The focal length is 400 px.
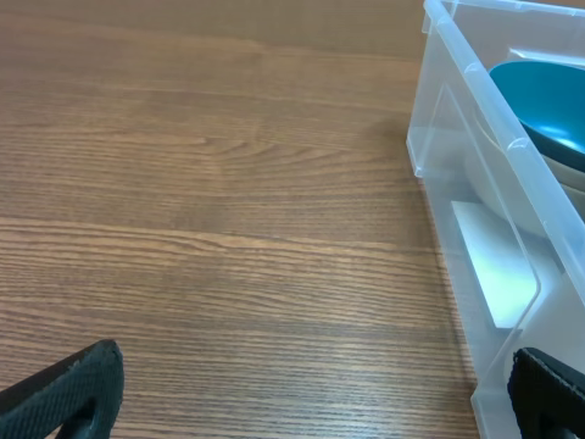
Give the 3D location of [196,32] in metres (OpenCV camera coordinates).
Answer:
(-0.133, -0.263, 0.566)

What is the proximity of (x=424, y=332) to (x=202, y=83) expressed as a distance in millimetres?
365

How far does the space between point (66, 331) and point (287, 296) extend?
0.133m

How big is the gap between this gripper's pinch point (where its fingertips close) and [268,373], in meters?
0.146

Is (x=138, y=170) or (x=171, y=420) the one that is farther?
(x=138, y=170)

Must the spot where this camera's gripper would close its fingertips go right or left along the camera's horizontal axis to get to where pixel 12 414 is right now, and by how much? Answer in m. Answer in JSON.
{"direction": "left", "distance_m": 0.050}

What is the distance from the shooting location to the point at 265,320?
25.3 centimetres

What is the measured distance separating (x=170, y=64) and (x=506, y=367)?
475 millimetres

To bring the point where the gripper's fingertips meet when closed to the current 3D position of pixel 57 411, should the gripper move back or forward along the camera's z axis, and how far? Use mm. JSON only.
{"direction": "back", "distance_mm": 20}

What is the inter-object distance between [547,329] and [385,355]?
10.8 cm

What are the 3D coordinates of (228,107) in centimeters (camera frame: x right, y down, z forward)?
(-6.7, -11.9, 42.9)

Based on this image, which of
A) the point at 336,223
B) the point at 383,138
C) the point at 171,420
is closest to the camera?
the point at 171,420

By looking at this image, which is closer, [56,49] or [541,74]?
[541,74]

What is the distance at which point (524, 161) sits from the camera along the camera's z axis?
167mm

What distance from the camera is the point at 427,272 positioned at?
11.32 inches

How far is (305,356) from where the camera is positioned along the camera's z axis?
0.778 ft

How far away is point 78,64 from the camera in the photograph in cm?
47.6

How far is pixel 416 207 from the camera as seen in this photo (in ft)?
1.108

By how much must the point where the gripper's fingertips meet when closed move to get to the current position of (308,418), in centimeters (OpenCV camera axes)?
(0.3, 7.4, 11.8)

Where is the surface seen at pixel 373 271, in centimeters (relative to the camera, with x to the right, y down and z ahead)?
(6.0, 3.8, 28.6)

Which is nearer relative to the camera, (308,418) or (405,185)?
(308,418)

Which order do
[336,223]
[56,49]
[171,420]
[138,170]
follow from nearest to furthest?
[171,420] < [336,223] < [138,170] < [56,49]

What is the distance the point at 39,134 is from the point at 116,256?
0.576 feet

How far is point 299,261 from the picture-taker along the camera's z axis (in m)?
0.288

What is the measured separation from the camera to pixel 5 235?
0.289 metres

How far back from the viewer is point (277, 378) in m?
0.227

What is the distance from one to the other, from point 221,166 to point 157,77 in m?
0.181
